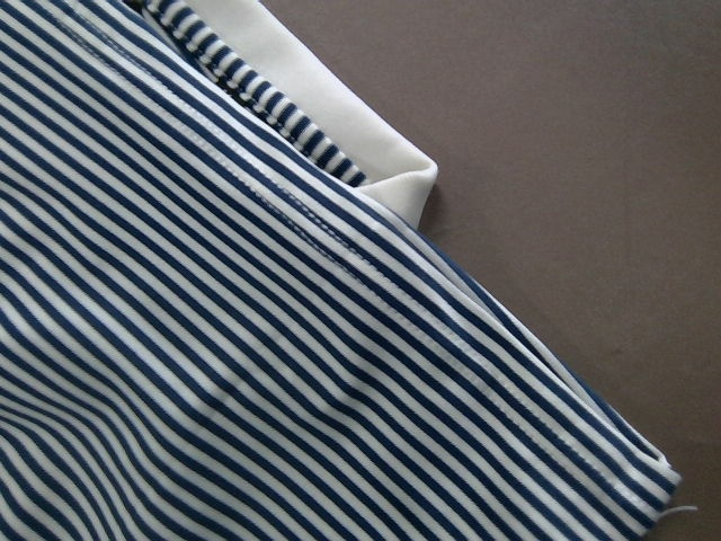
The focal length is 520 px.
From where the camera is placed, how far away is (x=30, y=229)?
181 mm

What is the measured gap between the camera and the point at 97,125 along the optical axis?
17.9 cm

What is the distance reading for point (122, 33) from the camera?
0.183m

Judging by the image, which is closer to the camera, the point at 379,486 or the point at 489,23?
the point at 379,486

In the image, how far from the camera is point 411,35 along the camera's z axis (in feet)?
0.635

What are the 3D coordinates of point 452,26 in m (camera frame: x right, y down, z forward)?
(0.034, -0.090, 0.193)

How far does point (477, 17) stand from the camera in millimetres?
193

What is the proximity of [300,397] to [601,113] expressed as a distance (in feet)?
0.479

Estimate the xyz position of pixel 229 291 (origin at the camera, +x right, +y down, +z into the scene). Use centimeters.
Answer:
(-4.5, 0.8, 17.6)

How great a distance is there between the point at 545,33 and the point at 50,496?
0.239 meters

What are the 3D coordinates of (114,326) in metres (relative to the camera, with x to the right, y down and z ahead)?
(-0.082, 0.019, 0.173)

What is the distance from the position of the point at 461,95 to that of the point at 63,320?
0.158m

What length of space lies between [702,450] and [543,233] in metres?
0.090

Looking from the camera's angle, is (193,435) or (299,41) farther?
(299,41)

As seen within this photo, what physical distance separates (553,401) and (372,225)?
0.082 meters

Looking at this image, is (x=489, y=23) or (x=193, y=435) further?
(x=489, y=23)

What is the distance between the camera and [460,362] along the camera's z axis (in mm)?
169

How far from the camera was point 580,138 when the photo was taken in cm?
18.7

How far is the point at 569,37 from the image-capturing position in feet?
0.627

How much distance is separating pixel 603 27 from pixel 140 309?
194mm

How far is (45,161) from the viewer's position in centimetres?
18.0
